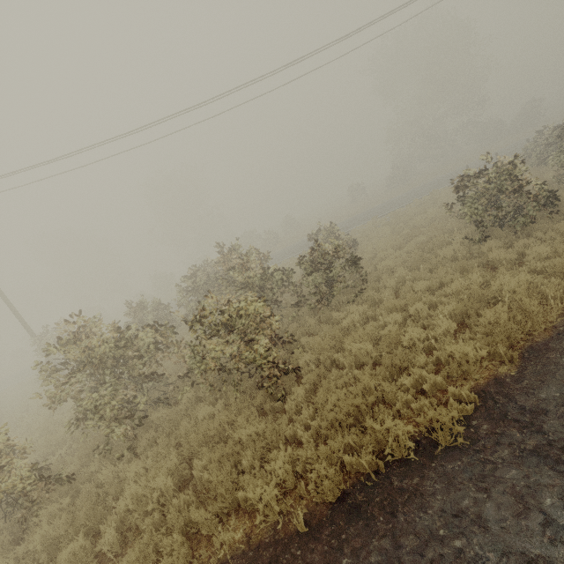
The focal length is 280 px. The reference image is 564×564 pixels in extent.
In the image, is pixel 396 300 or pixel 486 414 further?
pixel 396 300

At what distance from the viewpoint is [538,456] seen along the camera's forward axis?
372cm

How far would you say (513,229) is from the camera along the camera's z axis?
386 inches

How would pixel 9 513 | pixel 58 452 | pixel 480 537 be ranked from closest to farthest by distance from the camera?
1. pixel 480 537
2. pixel 9 513
3. pixel 58 452

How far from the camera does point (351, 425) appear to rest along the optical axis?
5219 millimetres

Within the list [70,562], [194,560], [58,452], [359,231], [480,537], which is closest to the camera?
[480,537]

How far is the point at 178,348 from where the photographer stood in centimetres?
919

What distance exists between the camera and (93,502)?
6.21 meters

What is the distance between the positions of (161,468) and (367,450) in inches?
167

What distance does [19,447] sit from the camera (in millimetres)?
6730

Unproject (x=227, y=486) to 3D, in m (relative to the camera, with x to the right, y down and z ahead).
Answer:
(-0.92, 3.47, 4.80)

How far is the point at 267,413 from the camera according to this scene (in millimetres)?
6793

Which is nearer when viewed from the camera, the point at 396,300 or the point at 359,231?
the point at 396,300

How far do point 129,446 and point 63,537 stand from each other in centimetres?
200

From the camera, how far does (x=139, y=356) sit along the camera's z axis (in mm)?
7586

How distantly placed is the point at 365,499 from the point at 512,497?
1.81 meters

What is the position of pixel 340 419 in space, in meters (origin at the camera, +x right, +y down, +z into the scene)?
(1.07, 2.50, 5.15)

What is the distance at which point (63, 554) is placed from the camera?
15.4 feet

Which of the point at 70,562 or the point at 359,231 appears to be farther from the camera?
the point at 359,231

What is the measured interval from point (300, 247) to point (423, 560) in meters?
23.4

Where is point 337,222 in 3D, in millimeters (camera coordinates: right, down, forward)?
(6443, -6849, 32469)
